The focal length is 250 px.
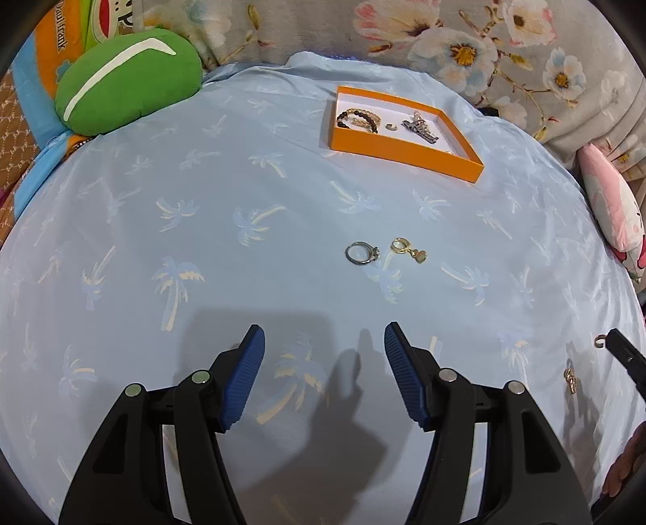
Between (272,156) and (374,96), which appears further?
(374,96)

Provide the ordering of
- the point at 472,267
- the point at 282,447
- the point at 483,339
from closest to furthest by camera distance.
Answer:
1. the point at 282,447
2. the point at 483,339
3. the point at 472,267

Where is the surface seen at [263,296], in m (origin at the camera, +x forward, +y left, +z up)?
(0.155, 0.038, -0.022)

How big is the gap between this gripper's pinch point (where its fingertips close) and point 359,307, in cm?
3.8

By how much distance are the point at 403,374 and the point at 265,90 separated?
19.50 inches

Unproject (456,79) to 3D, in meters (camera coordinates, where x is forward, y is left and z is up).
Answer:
(0.413, -0.323, 0.441)

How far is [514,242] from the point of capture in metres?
0.225

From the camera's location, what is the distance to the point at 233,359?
8.5 centimetres

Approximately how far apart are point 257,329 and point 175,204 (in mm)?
161

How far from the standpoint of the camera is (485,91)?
1.379 ft

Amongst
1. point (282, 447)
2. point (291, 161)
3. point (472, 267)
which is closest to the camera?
point (282, 447)

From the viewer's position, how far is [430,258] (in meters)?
0.192

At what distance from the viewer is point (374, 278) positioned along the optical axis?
0.570 ft

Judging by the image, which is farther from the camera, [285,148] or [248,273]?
[285,148]

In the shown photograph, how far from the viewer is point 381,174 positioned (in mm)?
255

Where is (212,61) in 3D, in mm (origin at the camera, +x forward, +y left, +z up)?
(413, 271, 489)

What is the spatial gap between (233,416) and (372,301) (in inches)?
4.57

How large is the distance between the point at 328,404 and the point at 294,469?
0.044m

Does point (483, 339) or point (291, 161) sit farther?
point (291, 161)

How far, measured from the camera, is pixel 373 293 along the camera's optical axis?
6.54 inches

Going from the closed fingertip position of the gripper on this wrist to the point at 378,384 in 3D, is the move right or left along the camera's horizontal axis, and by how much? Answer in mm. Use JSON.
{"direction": "right", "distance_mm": 33}

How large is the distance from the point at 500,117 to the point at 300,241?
0.693m

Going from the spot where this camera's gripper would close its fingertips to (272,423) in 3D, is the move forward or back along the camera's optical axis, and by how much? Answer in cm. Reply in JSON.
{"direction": "back", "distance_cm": 1.9}

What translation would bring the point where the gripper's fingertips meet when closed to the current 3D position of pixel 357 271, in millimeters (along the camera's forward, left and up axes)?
(45, -25, 28)

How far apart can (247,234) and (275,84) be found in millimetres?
390

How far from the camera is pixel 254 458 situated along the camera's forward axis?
0.320 feet

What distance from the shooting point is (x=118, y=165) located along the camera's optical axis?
0.743 feet
